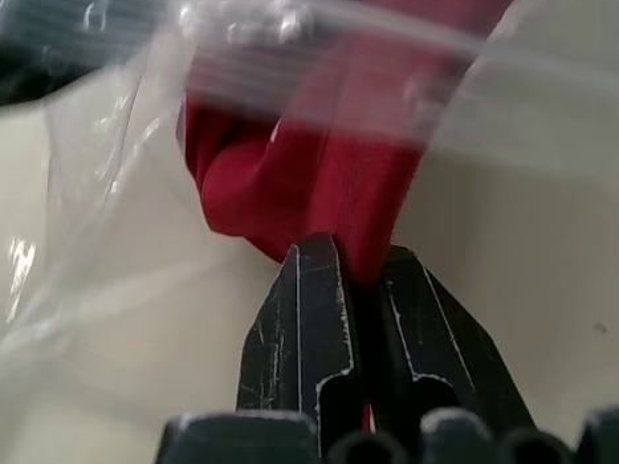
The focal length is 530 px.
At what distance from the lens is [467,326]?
6.9cm

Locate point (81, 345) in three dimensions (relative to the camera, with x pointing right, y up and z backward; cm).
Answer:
(-10.3, -5.1, -23.5)

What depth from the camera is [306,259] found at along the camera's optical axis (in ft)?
0.26

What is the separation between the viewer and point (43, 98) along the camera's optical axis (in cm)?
13.3

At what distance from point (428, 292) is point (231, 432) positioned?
0.108 ft

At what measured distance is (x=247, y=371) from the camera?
6.5cm

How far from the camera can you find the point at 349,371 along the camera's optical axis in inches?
2.41

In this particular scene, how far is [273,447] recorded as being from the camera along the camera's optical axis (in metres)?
0.06

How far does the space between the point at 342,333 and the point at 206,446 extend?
0.02 m

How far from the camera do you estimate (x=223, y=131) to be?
0.16 metres

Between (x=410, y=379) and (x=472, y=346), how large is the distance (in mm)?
10

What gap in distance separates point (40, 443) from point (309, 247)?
0.685 feet

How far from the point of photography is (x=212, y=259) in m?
0.22

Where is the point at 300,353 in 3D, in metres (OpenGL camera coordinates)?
(-0.001, -0.015, -0.064)

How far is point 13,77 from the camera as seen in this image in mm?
126

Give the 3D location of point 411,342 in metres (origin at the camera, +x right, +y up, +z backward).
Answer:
(0.013, -0.014, -0.066)
